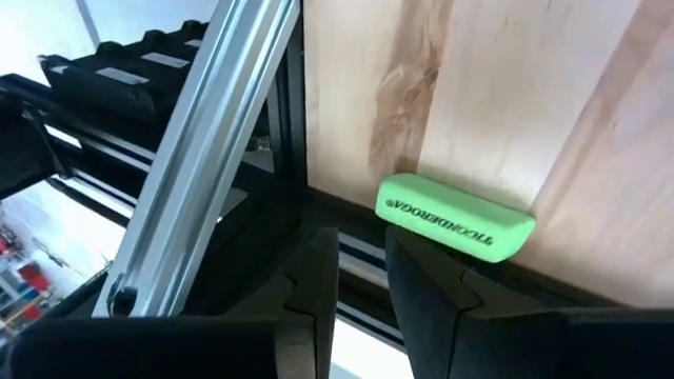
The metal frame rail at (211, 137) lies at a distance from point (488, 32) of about 3.6 in.
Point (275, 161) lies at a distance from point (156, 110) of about 3.6 in.
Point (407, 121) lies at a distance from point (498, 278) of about 2.9 in.
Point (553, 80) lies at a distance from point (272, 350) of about 4.2 in.
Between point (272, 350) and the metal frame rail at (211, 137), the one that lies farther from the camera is the metal frame rail at (211, 137).
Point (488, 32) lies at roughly 3.9 in from the camera.
